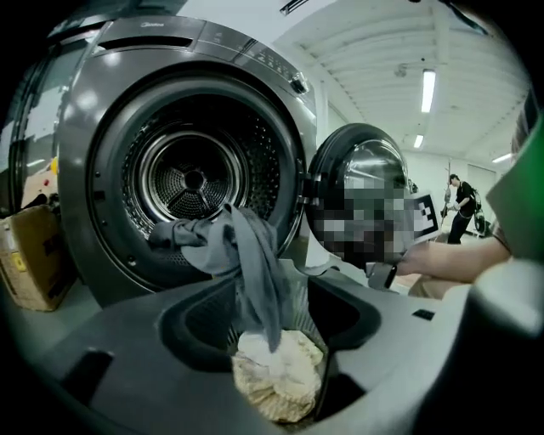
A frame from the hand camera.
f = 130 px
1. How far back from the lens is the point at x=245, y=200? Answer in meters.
The range from the camera to the point at x=245, y=200 is 0.741 m.
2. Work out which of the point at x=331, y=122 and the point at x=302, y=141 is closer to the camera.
Out of the point at x=331, y=122 and the point at x=302, y=141, closest to the camera is the point at x=302, y=141.
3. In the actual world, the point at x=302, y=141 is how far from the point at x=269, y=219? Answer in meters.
Taking depth into account, the point at x=302, y=141 and the point at x=269, y=219 are 0.249 m apart.
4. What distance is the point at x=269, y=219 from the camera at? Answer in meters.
The z-distance from the camera to the point at x=269, y=219 is 0.402 m.
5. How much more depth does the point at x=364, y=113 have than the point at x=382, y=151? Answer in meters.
The point at x=364, y=113 is farther from the camera than the point at x=382, y=151 by 2.106 m.
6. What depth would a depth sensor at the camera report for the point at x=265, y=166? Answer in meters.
The camera sees the point at x=265, y=166 at a depth of 0.584 m.
